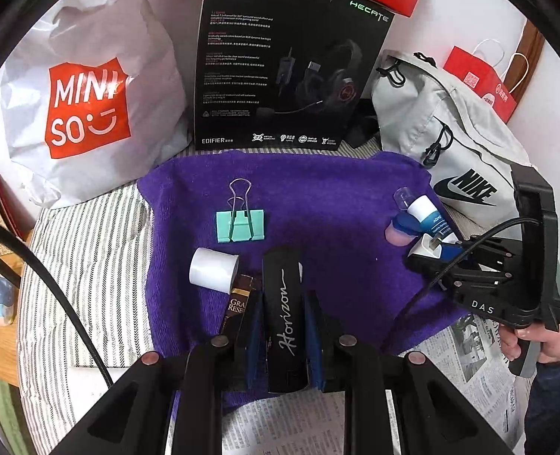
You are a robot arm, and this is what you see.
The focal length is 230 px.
Question: What's the camera depth reading for the green clip seen at 241,224?
Answer: Depth: 19.4 centimetres.

Question: What's the camera depth reading for the Nike bag seen at 446,136?
Answer: Depth: 23.7 centimetres.

Question: What's the camera depth reading for the striped bedding seen at 89,263?
Answer: Depth: 15.8 centimetres.

Question: What's the camera depth reading for the black bar seen at 284,315?
Answer: Depth: 10.8 centimetres.

Question: What's the camera depth reading for the purple towel seen at 323,204?
Answer: Depth: 24.7 centimetres.

Question: What's the camera depth reading for the black headset box seen at 289,65?
Answer: Depth: 20.6 centimetres.

Question: camera to the white roll seen at 212,270 distance pls
Answer: 15.1 centimetres, roughly.

